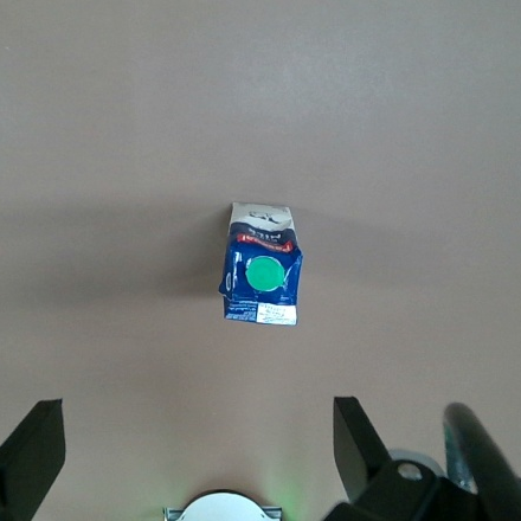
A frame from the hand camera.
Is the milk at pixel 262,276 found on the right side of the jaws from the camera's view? Yes.
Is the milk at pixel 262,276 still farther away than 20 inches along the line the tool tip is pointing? No.
